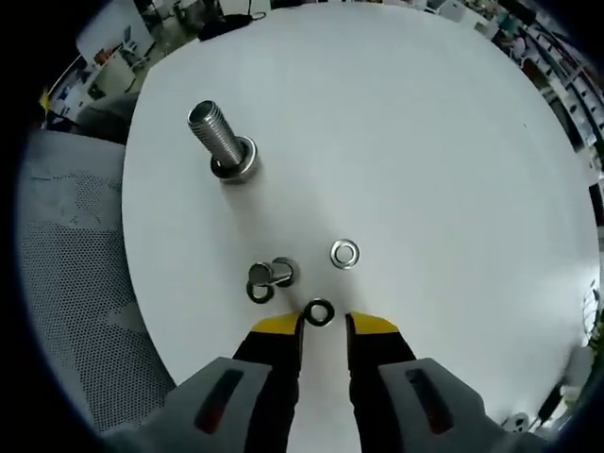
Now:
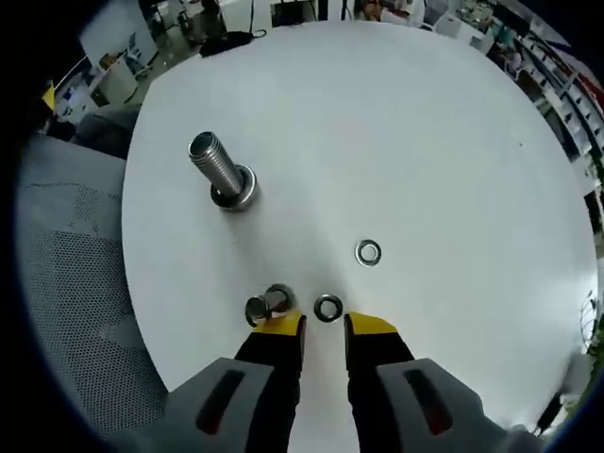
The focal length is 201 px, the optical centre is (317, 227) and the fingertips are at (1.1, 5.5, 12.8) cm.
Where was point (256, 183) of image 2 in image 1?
[256, 154]
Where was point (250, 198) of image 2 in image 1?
[251, 169]
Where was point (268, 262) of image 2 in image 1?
[269, 236]
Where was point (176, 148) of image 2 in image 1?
[176, 126]
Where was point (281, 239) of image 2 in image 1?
[283, 210]
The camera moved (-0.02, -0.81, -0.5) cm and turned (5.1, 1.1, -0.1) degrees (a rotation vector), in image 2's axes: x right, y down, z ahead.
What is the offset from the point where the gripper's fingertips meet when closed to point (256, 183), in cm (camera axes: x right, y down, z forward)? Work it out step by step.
Match in image 1: (256, 154)
Lens distortion: too large to triangulate
Depth: about 13.6 cm
Right of the camera: about -4.4 cm
Down from the camera: about -3.1 cm
From the fingertips = (right, down, depth) - fingertips = (-4.4, -3.1, 13.6) - (1.1, 5.5, 12.8) = (-5.5, -8.6, 0.8) cm
Is that point where the fingertips would close? no
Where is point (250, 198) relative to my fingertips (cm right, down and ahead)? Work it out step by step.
Match in image 1: (251, 169)
Lens distortion: too large to triangulate
Depth: about 13.6 cm
Right of the camera: about -4.7 cm
Down from the camera: about -2.0 cm
From the fingertips = (right, down, depth) - fingertips = (-4.7, -2.0, 13.6) - (1.1, 5.5, 12.8) = (-5.8, -7.5, 0.8) cm
Is that point where the fingertips would close? no
